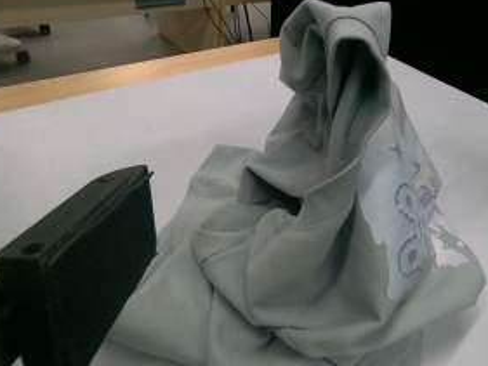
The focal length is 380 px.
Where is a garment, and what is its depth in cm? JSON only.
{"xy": [311, 262], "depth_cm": 20.0}
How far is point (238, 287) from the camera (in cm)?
22.5
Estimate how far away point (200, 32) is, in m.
1.688
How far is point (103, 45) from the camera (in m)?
1.807
